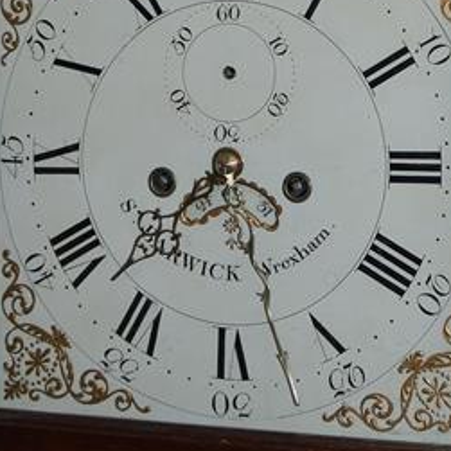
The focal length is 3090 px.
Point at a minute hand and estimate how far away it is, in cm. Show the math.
Position in the image: (266, 302)
Opposite edges: (238, 207), (297, 403)
Size in pixels = √((297 - 238)² + (403 - 207)²) = 205 px
Actual size ≈ 13.0 cm
Depth = focal length · actual size / size in pixels = 3090 · 13.0 / 205 = 196.0 cm
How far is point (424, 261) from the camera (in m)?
1.93
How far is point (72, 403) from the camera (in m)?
2.01
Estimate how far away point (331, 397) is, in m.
1.95
